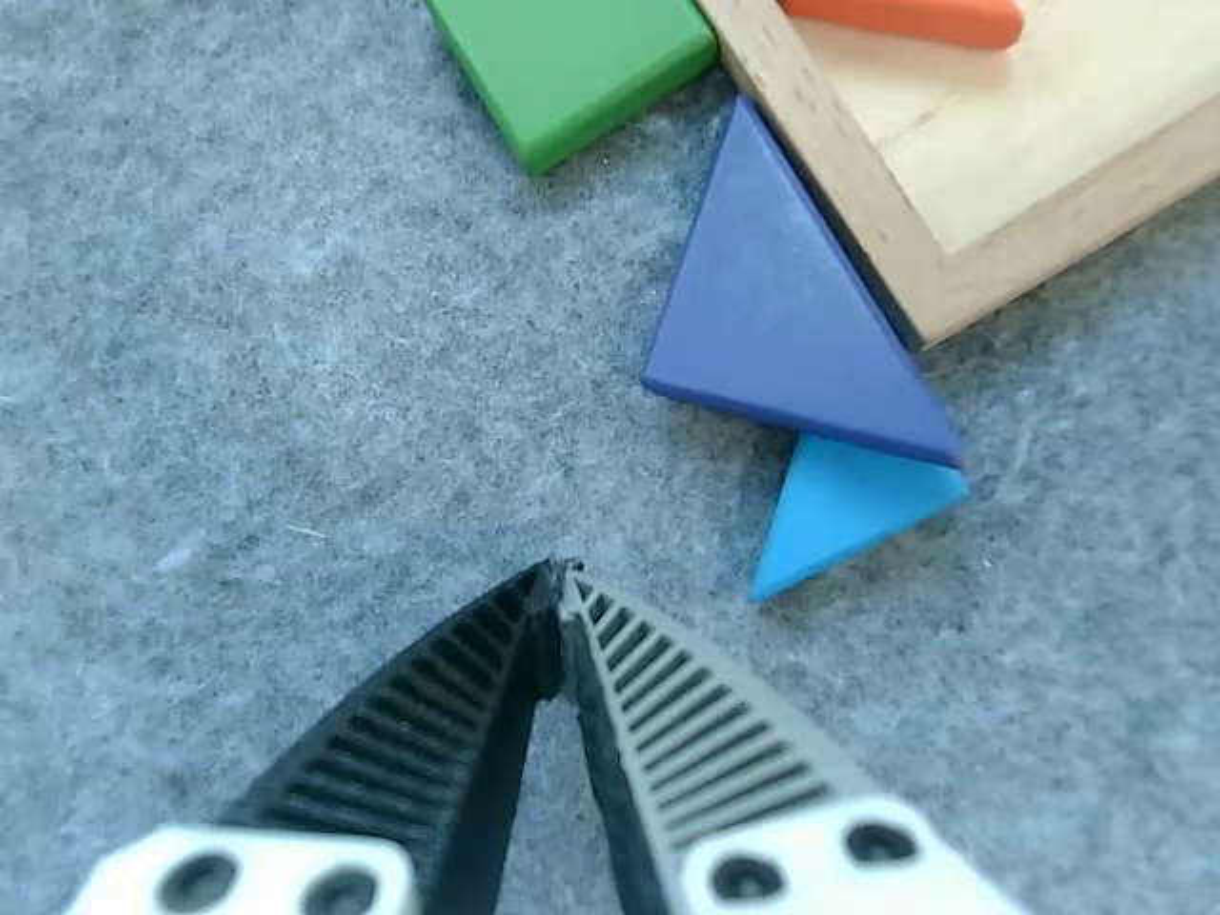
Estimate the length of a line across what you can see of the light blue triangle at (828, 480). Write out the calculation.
True span ~ 1.8 cm
Opposite edges: (805, 434), (861, 547)
Apparent span = sqrt((861 - 805)**2 + (547 - 434)**2) = 126 px
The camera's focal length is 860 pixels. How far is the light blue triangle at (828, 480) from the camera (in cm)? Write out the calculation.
Depth = focal length * true span / apparent span = 860 * 1.8 / 126 = 12.3 cm
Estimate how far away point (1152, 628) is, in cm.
12.3
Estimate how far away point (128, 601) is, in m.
0.15
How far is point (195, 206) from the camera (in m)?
0.15
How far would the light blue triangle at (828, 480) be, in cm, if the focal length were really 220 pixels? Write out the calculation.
Depth = focal length * true span / apparent span = 220 * 1.8 / 126 = 3.1 cm
